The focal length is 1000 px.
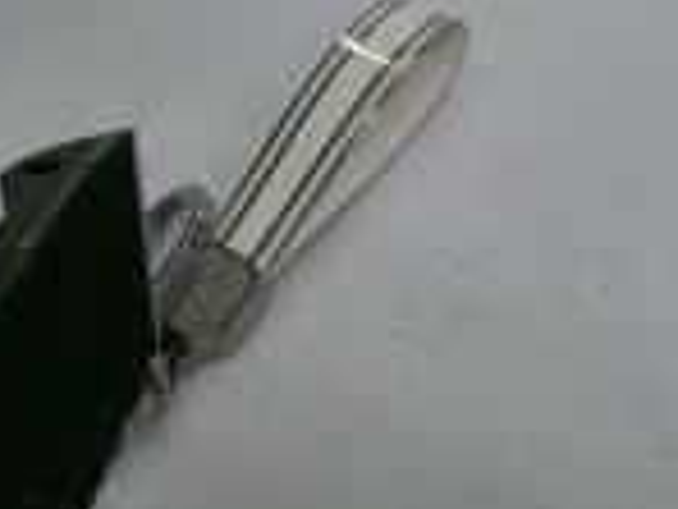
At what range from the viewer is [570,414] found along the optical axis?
0.560 feet

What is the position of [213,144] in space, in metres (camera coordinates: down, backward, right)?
(-0.023, -0.212, -0.026)

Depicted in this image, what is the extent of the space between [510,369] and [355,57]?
0.224ft

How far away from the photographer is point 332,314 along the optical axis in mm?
185

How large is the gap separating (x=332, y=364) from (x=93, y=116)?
8.1 cm

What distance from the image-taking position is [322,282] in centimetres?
19.0

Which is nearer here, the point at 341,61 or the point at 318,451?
the point at 318,451

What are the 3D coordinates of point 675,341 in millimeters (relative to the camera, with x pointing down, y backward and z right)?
(16, -178, 62)

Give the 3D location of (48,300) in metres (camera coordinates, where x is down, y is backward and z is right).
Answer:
(0.004, -0.087, -0.025)

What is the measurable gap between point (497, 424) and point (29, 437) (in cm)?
10.3

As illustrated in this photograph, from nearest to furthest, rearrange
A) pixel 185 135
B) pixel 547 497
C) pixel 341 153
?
pixel 547 497, pixel 341 153, pixel 185 135

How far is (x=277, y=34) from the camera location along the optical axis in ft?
0.759

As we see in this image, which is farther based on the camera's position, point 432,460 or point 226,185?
point 226,185

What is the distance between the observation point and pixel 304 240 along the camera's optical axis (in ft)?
0.615

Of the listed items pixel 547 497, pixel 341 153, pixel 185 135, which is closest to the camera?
pixel 547 497

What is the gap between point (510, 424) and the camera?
6.71 inches

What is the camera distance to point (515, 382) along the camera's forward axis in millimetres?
175

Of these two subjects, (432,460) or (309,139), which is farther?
(309,139)

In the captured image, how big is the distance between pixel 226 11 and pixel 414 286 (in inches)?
3.53

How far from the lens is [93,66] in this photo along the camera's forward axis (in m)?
0.228

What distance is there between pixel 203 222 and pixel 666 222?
90mm

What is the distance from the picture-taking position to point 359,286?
0.189 metres

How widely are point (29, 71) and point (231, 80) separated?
46mm
